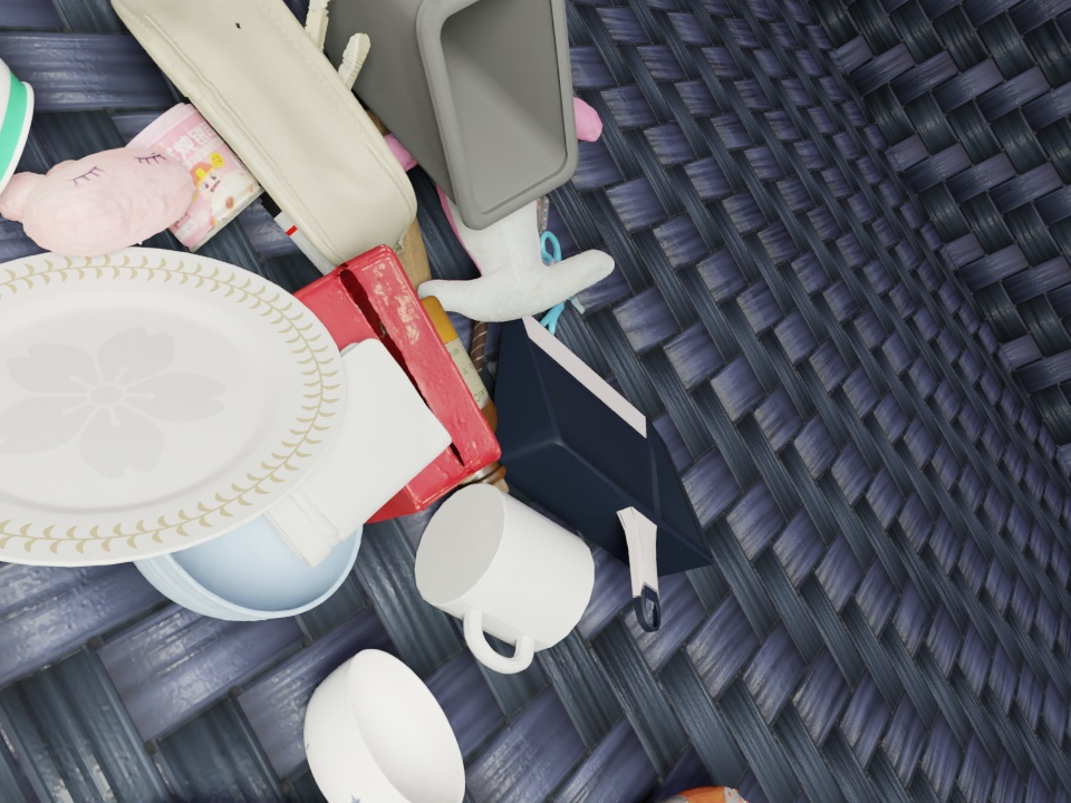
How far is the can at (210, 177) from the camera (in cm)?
67.9
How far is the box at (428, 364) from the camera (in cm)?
66.3
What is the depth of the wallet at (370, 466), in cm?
57.1
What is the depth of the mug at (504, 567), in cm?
71.4
